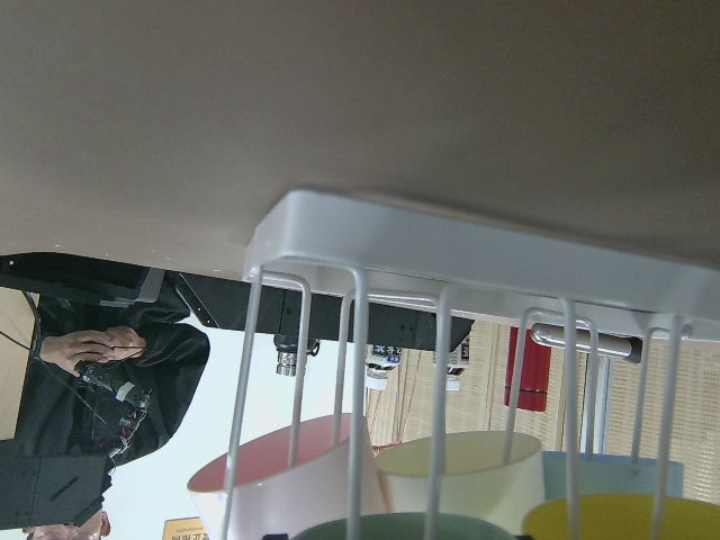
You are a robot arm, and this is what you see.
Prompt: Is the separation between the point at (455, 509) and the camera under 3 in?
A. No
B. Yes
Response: A. No

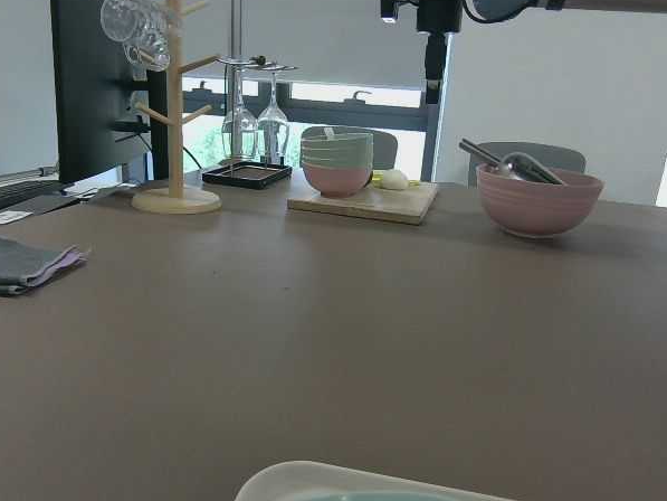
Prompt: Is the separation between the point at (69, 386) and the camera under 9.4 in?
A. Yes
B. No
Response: B. No

